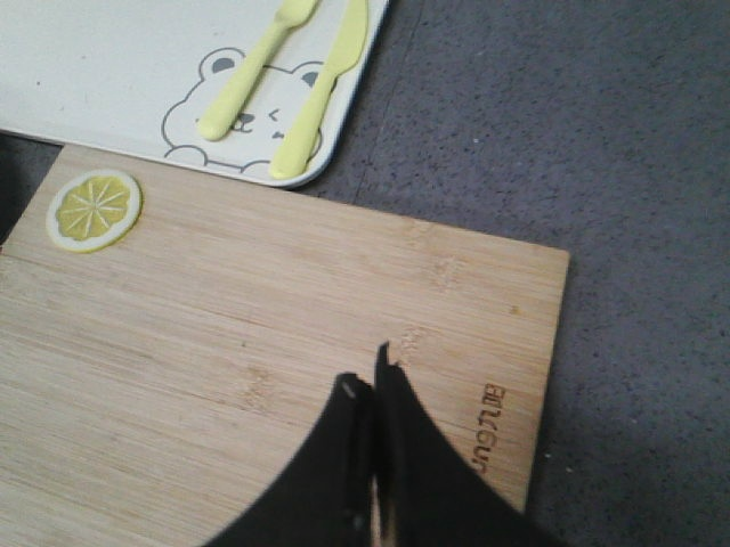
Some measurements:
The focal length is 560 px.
The image puts the spot at (364, 457) at a depth of 8.8 centimetres.
Measured from the camera, the closer of the spot at (340, 519) and the spot at (373, 255) is the spot at (340, 519).
The camera is separated from the spot at (175, 454) by 28.5 centimetres.
The direct distance between the spot at (340, 519) and the spot at (696, 172) works out to 35.4 centimetres.
